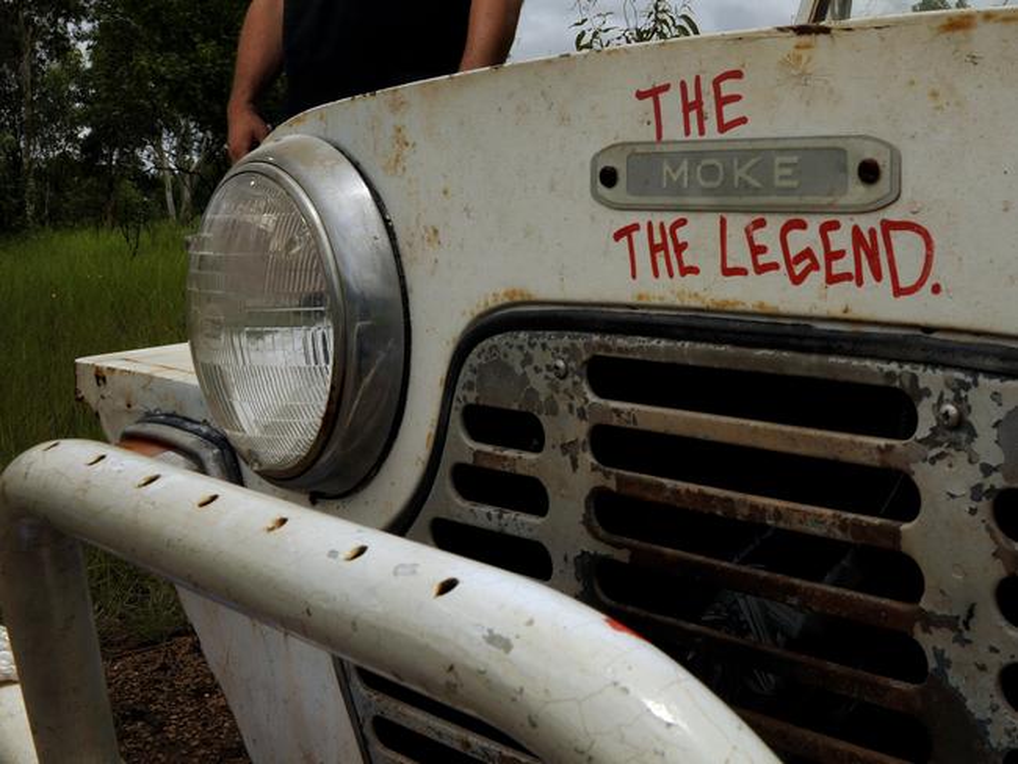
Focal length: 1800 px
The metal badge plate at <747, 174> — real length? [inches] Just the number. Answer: 5.9
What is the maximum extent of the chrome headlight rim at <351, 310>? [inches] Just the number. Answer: 7.7
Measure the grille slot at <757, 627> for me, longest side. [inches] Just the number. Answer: 7.1
